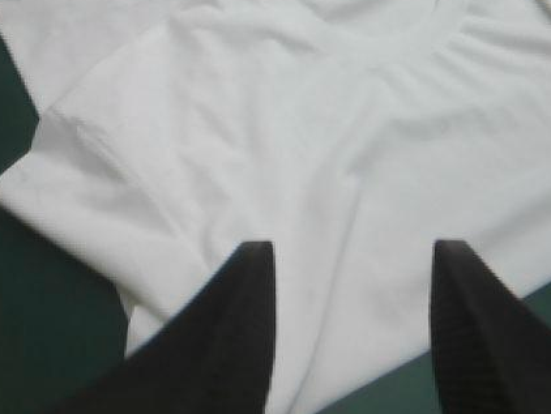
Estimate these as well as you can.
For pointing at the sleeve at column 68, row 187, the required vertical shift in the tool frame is down.
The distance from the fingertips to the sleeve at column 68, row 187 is 32cm.
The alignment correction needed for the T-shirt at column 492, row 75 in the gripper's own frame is 11cm right and 7cm down.
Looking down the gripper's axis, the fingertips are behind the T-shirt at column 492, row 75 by 37cm.
